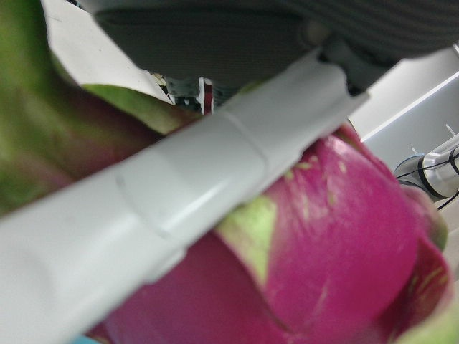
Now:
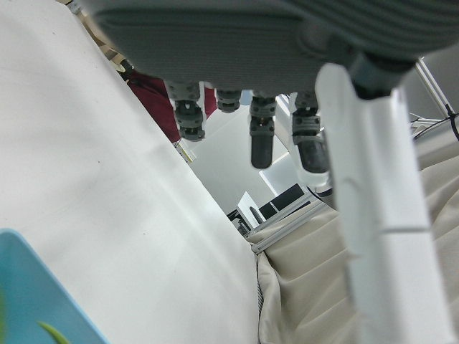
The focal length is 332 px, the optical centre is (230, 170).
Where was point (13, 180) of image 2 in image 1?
hidden
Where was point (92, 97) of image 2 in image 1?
hidden
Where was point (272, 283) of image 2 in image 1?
hidden
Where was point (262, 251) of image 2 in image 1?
hidden
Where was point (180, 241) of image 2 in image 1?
hidden
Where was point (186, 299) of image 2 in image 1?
hidden
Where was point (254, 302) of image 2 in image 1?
hidden
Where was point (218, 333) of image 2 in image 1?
out of view
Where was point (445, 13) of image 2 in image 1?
on the gripper
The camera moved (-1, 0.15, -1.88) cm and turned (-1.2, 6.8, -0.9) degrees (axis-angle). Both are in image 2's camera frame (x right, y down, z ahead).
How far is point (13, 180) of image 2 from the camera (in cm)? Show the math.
In image 1: hidden, so can't triangulate
Estimated depth ≈ 45.2 cm
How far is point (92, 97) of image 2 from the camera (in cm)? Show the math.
In image 1: hidden, so can't triangulate
Estimated depth ≈ 86.6 cm
